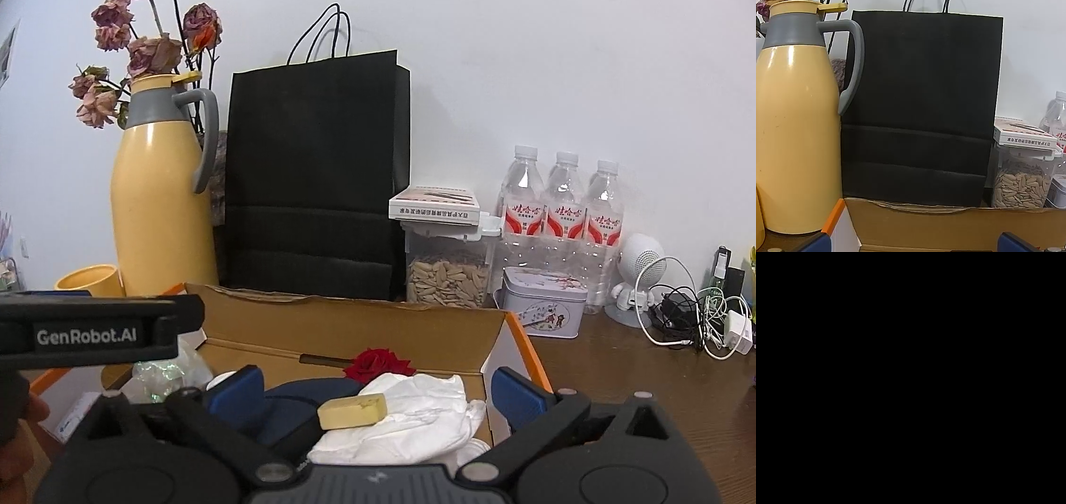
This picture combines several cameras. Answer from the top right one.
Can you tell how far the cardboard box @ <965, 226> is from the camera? ~29.2 cm
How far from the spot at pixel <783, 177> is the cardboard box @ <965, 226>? ~23.5 cm
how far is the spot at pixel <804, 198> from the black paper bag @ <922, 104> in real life ~23.1 cm
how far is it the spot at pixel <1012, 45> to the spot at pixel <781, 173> ~47.4 cm
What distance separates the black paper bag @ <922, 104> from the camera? ~42.5 cm
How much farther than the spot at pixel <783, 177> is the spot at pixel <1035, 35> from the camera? ~18.7 cm
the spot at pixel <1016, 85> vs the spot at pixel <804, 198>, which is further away the spot at pixel <1016, 85>
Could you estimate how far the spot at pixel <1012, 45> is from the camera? ~49.5 cm
